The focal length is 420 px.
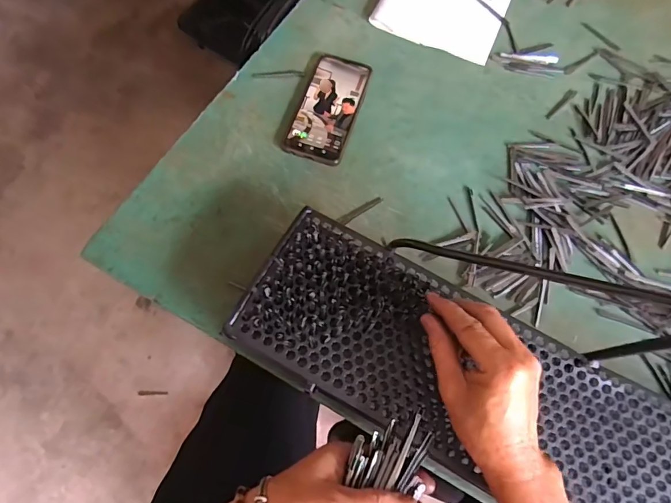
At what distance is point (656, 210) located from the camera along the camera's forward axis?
0.52m

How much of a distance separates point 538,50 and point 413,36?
183 millimetres

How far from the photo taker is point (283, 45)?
57.9 centimetres

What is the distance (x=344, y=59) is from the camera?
1.894 feet

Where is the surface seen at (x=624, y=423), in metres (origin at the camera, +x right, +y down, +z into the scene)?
(0.247, 0.147, 0.358)

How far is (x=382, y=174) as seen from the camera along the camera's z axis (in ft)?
1.69

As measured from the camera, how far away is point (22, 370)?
3.351ft

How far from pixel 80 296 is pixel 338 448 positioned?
3.221 ft

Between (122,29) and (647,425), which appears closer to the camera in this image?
(647,425)

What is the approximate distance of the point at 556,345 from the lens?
0.38 metres

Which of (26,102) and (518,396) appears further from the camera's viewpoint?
(26,102)

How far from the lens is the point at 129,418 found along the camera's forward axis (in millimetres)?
956

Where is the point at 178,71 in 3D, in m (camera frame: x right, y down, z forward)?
(-0.469, -0.536, 1.248)

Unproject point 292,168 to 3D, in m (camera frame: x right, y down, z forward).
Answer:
(-0.054, -0.102, 0.516)

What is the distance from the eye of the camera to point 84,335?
999 mm

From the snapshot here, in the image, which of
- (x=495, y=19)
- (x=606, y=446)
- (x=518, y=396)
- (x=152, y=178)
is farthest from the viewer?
(x=495, y=19)

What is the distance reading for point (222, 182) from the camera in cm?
50.1

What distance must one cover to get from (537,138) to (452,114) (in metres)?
0.12

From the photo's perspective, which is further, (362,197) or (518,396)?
(362,197)

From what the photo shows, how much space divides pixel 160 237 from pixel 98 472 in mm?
756

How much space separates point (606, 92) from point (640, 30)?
0.490 ft

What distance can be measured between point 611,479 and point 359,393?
21.6cm

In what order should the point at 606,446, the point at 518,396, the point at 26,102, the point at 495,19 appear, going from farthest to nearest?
the point at 26,102 → the point at 495,19 → the point at 606,446 → the point at 518,396
